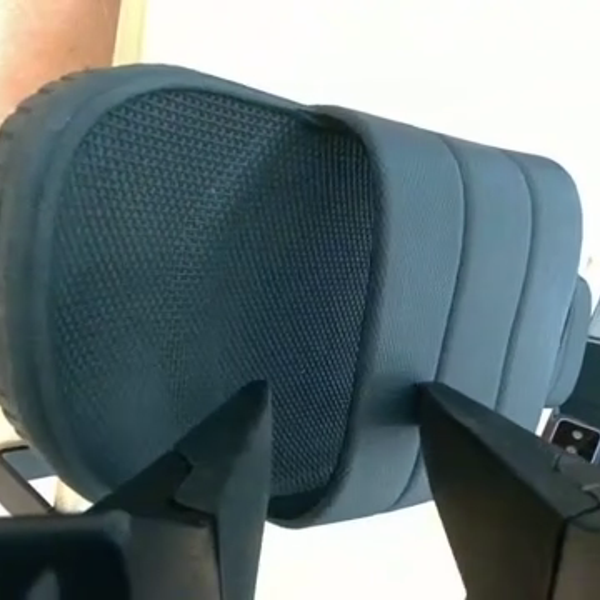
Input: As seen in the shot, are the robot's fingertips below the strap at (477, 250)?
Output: yes
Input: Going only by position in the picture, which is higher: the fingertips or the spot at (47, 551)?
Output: the fingertips
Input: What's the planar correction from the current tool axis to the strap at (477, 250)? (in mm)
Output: right: 25, up: 29
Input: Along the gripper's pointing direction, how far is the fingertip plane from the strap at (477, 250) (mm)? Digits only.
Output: 7
